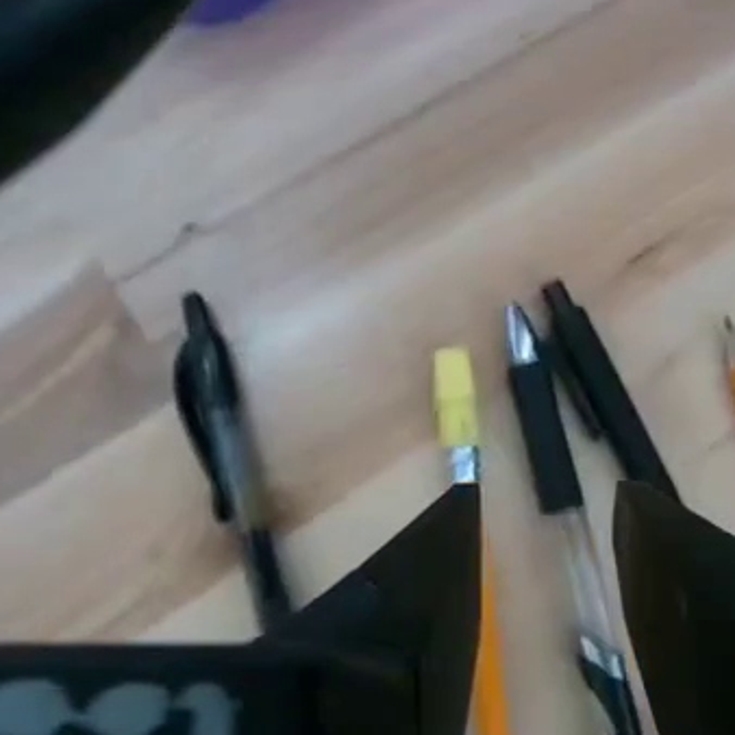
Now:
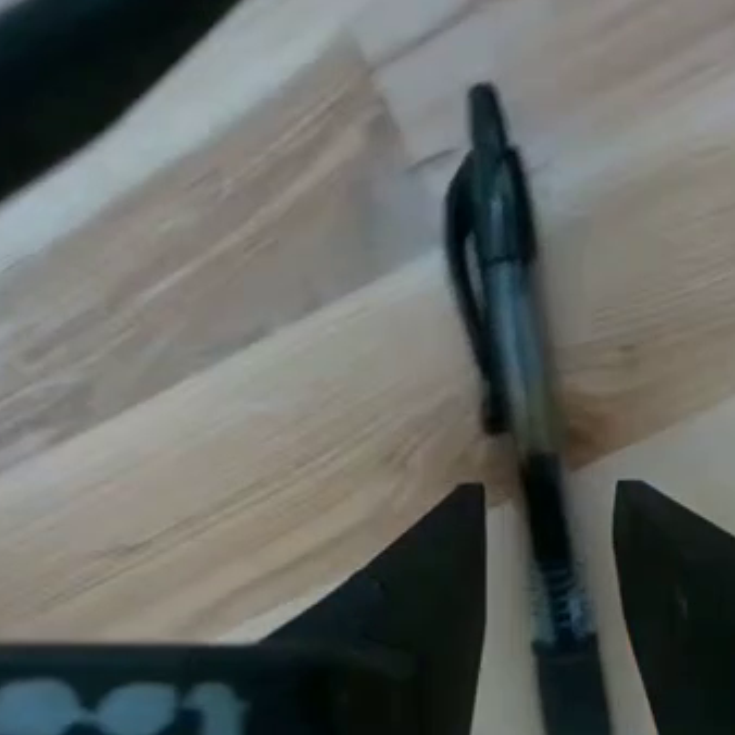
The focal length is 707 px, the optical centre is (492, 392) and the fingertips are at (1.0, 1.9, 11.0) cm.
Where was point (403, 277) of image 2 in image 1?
[148, 423]
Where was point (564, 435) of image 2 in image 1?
[271, 517]
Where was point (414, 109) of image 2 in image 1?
[146, 310]
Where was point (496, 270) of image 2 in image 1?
[212, 412]
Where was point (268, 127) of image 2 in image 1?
[37, 329]
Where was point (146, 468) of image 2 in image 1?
out of view
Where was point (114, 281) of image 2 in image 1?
out of view
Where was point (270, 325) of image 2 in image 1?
[51, 467]
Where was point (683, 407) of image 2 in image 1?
[348, 486]
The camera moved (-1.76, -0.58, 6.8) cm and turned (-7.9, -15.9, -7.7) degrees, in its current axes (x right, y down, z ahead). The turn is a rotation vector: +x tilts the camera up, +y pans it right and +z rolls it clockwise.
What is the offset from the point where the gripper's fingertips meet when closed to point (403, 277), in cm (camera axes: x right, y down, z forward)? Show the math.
Match in image 1: (148, 423)
Lens distortion: small
Without the rotation = (148, 423) rotated by (7.9, 15.9, 7.7) degrees = (370, 296)
Disparity in x = 370 − 403 = -33 px
Pixels from centre = 370 − 492 = -122 px
Depth = (focal length × move right − pixels from centre × move ahead) ÷ disparity = (707 × (-1.76) − (-122) × 6.8) ÷ (-33) = (-1244.32 − (-829.6)) ÷ (-33) = -414.72 ÷ (-33) = 12.6 cm
Right of the camera = (x − centre x) × depth ÷ focal length = (403 − 492) × 12.6 ÷ 707 = -1.6 cm
Down from the camera = (y − centre y) × depth ÷ focal length = (277 − 392) × 12.6 ÷ 707 = -2.0 cm
From the fingertips = (right, down, depth) − fingertips = (-1.6, -2.0, 12.6) − (1.0, 1.9, 11.0) = (-2.6, -3.9, 1.6) cm
Would closing now pinch that exact spot? no
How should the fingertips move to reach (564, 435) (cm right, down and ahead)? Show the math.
Match in image 1: (271, 517)
Lens distortion: small
Without the rotation = (271, 517) rotated by (7.9, 15.9, 7.7) degrees = (468, 398)
Disparity in x = 468 − 564 = -96 px
Pixels from centre = 468 − 492 = -24 px
Depth = (focal length × move right − pixels from centre × move ahead) ÷ disparity = (707 × (-1.76) − (-24) × 6.8) ÷ (-96) = (-1244.32 − (-163.2)) ÷ (-96) = -1081.12 ÷ (-96) = 11.3 cm
Right of the camera = (x − centre x) × depth ÷ focal length = (564 − 492) × 11.3 ÷ 707 = 1.2 cm
Down from the camera = (y − centre y) × depth ÷ focal length = (435 − 392) × 11.3 ÷ 707 = 0.7 cm
From the fingertips = (right, down, depth) − fingertips = (1.2, 0.7, 11.3) − (1.0, 1.9, 11.0) = (0.2, -1.2, 0.3) cm
Would closing now pinch that exact spot? maybe
